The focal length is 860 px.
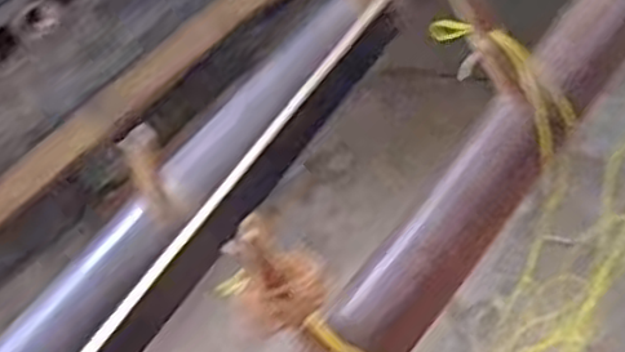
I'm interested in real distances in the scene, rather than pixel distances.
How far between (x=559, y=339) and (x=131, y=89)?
2.805ft

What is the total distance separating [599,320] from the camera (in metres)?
1.27

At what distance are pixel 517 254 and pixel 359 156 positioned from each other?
0.34 m

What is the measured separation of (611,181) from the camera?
130.7 centimetres

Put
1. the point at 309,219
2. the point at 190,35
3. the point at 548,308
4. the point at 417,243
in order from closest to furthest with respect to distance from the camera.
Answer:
1. the point at 417,243
2. the point at 548,308
3. the point at 309,219
4. the point at 190,35

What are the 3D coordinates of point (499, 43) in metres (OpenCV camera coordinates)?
(0.103, -0.074, 0.471)

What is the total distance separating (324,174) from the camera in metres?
1.48

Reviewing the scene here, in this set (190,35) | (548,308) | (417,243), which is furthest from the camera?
(190,35)

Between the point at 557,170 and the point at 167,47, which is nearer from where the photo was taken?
the point at 557,170

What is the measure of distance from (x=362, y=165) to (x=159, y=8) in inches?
17.90

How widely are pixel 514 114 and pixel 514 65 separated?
0.03m

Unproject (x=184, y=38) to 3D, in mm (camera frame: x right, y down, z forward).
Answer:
(-232, -252, 1621)

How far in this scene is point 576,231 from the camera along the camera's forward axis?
51.44 inches

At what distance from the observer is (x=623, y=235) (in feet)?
4.26

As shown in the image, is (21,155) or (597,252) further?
(21,155)

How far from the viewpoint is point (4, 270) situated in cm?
150.5

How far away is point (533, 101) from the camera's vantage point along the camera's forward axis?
1.583 ft

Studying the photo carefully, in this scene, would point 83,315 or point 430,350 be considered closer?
point 83,315

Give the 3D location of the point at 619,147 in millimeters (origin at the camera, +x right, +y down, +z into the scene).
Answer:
(479, -45, 1306)

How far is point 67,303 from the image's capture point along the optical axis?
48.8 cm

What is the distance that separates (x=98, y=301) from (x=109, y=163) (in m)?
1.05

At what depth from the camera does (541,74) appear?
1.570 feet

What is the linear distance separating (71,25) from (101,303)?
1.05m
